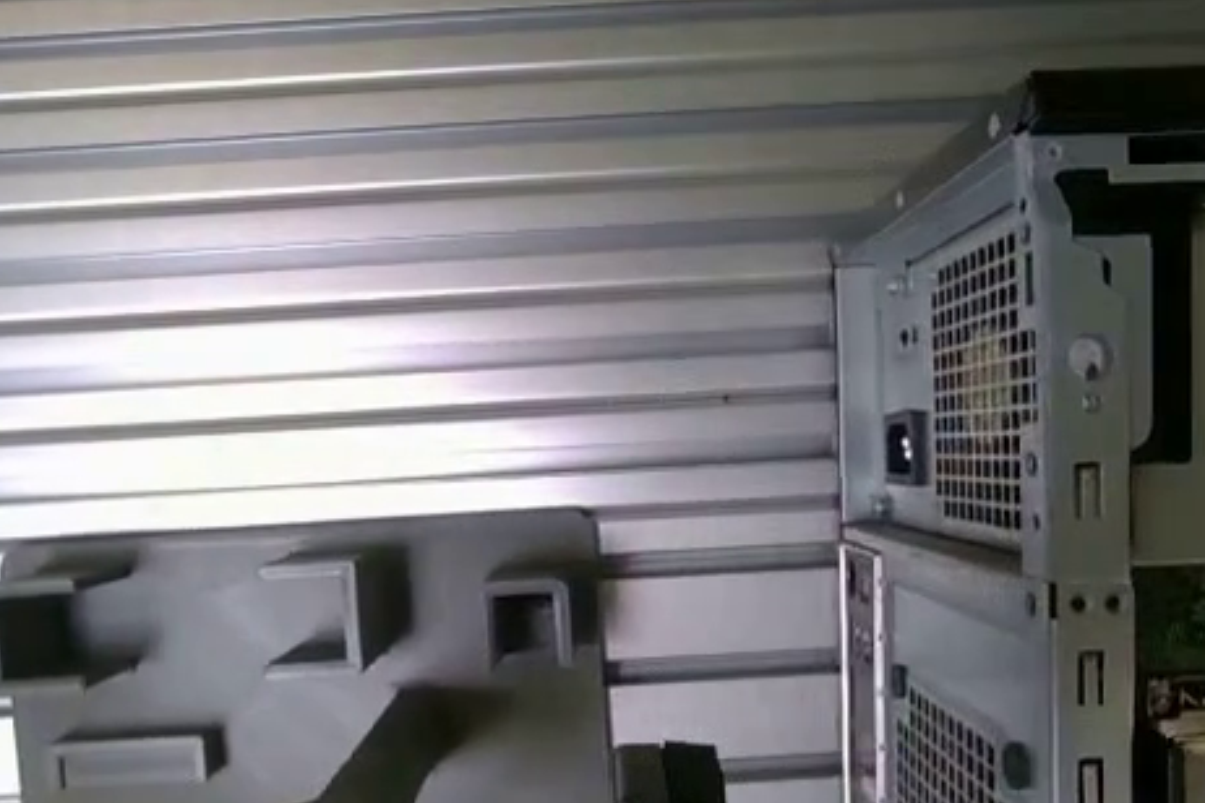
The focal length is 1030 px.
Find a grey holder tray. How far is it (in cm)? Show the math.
Location: (272, 713)
Edge pixels: (22, 773), (607, 724)
Size in the image = √((607 − 22)² + (773 − 724)²) = 587 px
Actual size ≈ 21.6 cm
Depth = focal length × actual size / size in the image = 1030 × 21.6 / 587 = 37.9 cm
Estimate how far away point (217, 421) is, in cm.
37.6
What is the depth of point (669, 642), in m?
0.379
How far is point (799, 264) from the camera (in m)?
0.369
